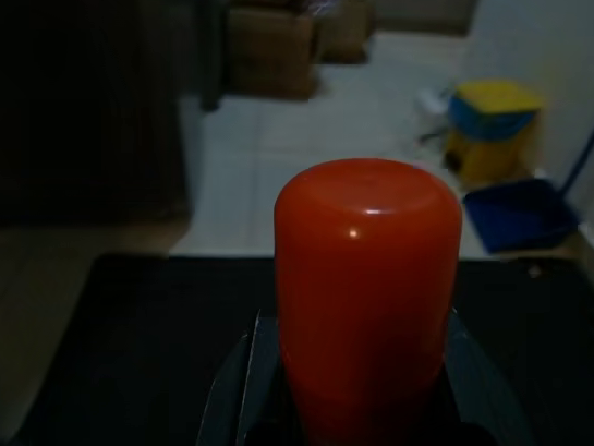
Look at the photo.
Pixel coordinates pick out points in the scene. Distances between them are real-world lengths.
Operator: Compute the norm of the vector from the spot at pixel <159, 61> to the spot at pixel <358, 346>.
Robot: 39.3 inches.
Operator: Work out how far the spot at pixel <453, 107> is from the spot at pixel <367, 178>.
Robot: 59.5 inches.
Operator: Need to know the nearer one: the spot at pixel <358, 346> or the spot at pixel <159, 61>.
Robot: The spot at pixel <358, 346>.
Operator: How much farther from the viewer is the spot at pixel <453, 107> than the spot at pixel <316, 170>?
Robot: 53.9 inches.
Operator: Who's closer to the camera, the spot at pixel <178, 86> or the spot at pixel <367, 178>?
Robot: The spot at pixel <367, 178>.
